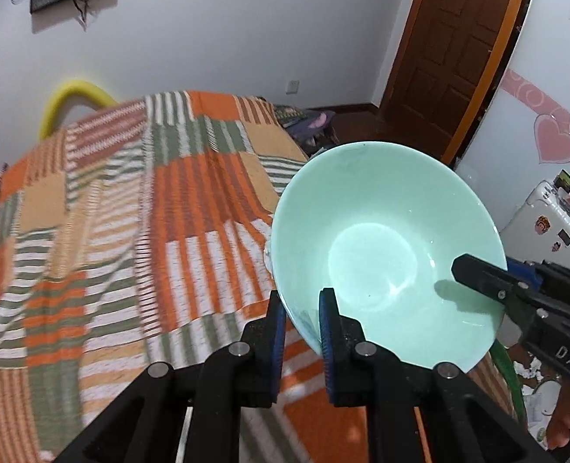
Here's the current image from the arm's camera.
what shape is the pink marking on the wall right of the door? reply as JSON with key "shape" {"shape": "heart"}
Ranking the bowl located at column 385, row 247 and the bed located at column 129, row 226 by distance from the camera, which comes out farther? the bed
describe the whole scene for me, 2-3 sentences A black gripper holds a pale mint-green bowl over a surface covered by a striped, patchwork-style cloth. Behind it are a plain light wall, a brown door and a yellow curved object at the left. Light falls in stripes across the cloth.
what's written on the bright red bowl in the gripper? The bowl is pale mint green, with no visible writing.
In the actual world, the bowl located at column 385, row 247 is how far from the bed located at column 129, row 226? approx. 12.1 in
